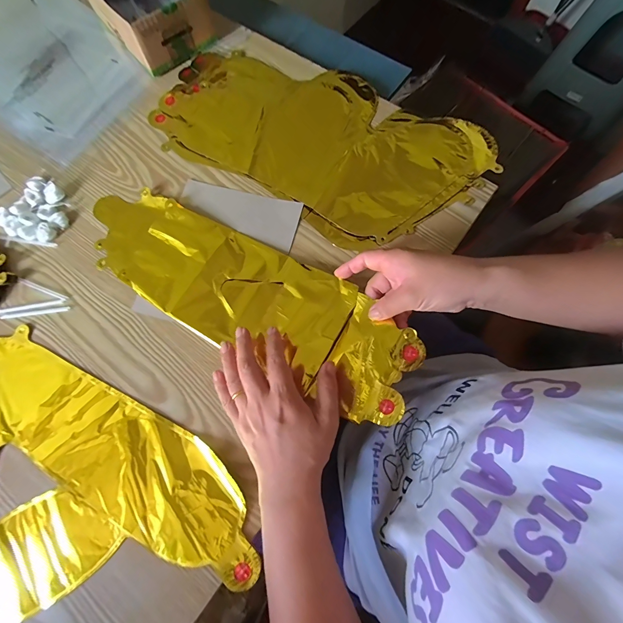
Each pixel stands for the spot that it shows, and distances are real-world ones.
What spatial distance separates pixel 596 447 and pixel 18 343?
1.792ft

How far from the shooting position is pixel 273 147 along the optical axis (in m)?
0.441

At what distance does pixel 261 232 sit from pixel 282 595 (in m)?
0.362

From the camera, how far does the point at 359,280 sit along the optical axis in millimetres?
378

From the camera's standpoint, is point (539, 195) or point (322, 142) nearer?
point (322, 142)

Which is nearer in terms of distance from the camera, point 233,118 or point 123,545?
point 123,545

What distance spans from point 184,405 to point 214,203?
0.259m

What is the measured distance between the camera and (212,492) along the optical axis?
32.0 cm

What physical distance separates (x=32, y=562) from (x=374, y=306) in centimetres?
41.9

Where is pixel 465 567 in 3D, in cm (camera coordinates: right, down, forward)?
(8.9, 14.8, 18.2)

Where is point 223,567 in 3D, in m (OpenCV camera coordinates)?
(-0.083, 0.240, 0.296)

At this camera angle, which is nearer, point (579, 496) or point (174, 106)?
point (579, 496)

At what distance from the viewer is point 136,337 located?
1.224 ft

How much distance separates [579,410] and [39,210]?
606 mm

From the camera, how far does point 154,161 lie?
0.448 meters

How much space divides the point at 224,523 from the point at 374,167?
458 mm

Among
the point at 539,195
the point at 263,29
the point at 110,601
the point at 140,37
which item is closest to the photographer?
the point at 110,601

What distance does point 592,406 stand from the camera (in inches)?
7.75

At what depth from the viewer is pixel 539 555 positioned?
0.566ft

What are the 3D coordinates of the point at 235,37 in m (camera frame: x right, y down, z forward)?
(-0.124, -0.447, 0.515)

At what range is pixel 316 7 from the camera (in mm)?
1236

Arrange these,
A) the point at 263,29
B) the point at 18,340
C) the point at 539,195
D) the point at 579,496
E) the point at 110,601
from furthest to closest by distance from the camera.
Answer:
the point at 539,195 > the point at 263,29 > the point at 18,340 > the point at 110,601 > the point at 579,496

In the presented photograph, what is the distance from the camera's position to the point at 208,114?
1.514 ft
